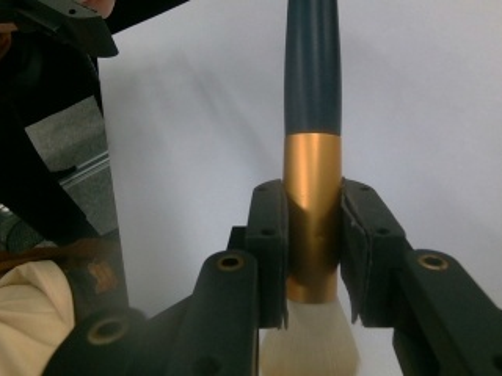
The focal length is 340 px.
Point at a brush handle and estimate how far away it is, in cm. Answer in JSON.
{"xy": [311, 36], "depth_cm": 8.3}
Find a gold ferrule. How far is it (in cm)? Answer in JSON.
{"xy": [311, 163], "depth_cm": 8.2}
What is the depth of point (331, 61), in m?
0.084
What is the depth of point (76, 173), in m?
1.275
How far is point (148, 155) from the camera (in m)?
0.289
